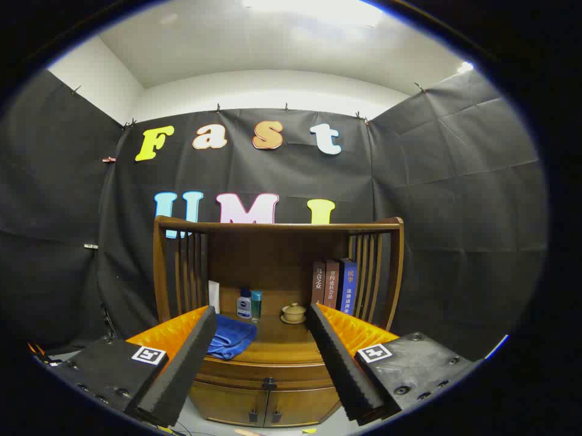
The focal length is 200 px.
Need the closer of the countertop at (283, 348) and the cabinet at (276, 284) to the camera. countertop
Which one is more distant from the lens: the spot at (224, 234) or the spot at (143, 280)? spot at (143, 280)
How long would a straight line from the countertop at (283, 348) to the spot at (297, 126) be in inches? 60.1
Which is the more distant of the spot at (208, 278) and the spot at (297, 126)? spot at (297, 126)
